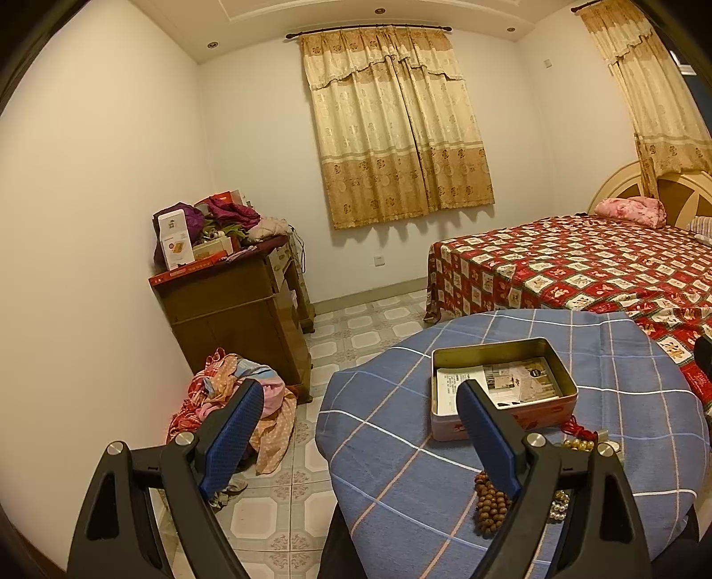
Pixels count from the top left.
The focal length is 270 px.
From where this photo was taken, how far away is pixel (281, 156)? 1.99 m
From where this photo was taken, how far away is pixel (361, 235)? 2.33 m
From where this photo was taken, how far away is pixel (421, 374)? 0.45 m
From where this photo was taken, how far away is pixel (347, 108)? 1.87 m
